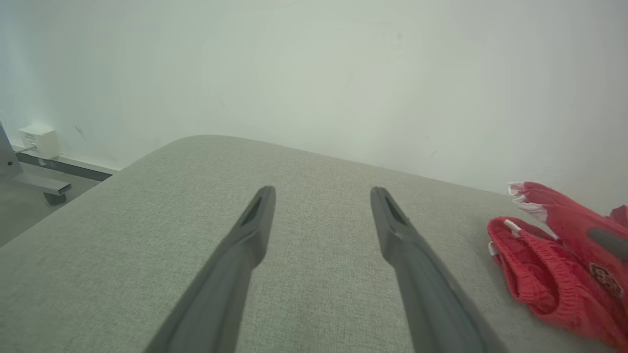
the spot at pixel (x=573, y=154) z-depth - 58.5 cm
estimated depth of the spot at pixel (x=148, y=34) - 56.0 cm
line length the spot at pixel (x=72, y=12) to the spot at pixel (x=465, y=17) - 93.2 cm
